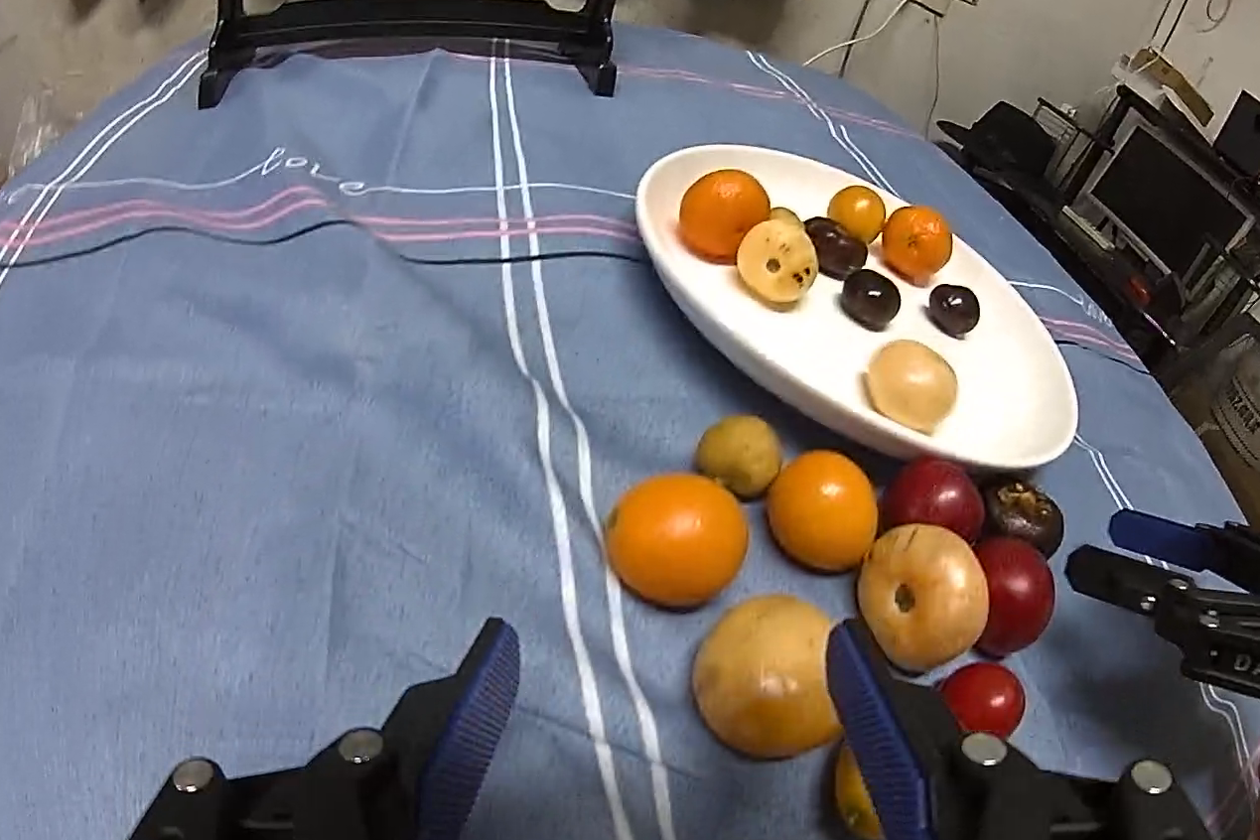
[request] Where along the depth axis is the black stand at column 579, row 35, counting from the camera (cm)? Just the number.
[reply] 44.8
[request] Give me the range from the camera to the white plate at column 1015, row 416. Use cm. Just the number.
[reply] 28.5
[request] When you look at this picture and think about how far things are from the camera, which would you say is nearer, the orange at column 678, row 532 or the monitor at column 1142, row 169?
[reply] orange
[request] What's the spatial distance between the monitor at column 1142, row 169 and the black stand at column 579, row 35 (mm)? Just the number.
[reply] 1470
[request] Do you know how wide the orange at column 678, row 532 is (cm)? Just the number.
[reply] 3.8
